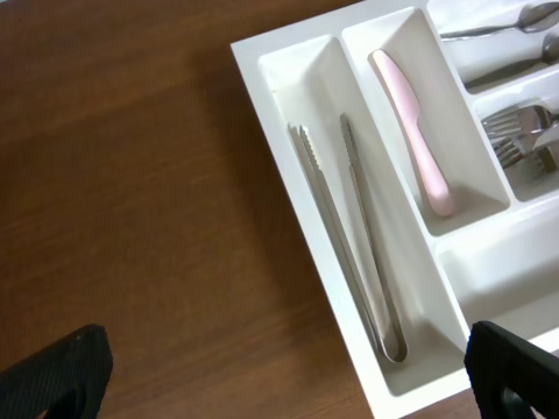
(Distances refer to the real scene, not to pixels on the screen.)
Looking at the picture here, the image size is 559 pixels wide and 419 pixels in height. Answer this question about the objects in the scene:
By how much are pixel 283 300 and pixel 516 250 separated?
0.226 meters

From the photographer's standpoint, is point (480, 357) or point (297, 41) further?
point (297, 41)

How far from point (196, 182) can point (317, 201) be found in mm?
116

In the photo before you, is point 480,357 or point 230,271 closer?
point 480,357

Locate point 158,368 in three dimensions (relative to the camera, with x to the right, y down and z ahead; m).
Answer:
(-0.107, 0.141, 0.337)

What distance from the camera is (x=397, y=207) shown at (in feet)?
1.070

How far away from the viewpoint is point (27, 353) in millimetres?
338

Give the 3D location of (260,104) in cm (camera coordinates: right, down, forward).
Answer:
(-1.6, -8.9, 32.1)

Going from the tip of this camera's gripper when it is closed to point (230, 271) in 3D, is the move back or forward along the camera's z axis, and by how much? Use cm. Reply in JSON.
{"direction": "forward", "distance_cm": 25.4}

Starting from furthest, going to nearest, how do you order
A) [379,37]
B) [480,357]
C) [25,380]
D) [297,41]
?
1. [379,37]
2. [297,41]
3. [480,357]
4. [25,380]

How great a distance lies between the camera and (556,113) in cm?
36.9

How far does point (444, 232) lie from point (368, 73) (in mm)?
173

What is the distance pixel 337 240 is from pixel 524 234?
181mm

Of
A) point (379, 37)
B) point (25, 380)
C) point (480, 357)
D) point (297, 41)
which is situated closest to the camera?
point (25, 380)

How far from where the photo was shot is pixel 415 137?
1.187 feet

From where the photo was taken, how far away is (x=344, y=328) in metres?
0.293

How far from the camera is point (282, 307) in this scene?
344mm

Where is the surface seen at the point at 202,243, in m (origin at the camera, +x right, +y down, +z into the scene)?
(-0.071, 0.032, 0.353)

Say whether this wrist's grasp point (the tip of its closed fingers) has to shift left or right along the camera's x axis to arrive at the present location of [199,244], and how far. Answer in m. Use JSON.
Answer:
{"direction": "left", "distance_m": 0.076}

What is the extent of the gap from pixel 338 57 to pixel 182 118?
159mm

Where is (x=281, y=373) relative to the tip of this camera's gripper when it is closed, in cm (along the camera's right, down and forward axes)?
(0.0, 11.2, 24.1)

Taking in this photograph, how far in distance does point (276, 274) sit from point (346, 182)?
4.26 inches

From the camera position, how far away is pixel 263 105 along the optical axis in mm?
321

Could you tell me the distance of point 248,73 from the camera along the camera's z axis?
1.066ft

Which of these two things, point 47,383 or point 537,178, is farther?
point 537,178

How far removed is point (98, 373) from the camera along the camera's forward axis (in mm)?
91

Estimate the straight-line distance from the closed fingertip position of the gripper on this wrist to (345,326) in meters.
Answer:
0.212
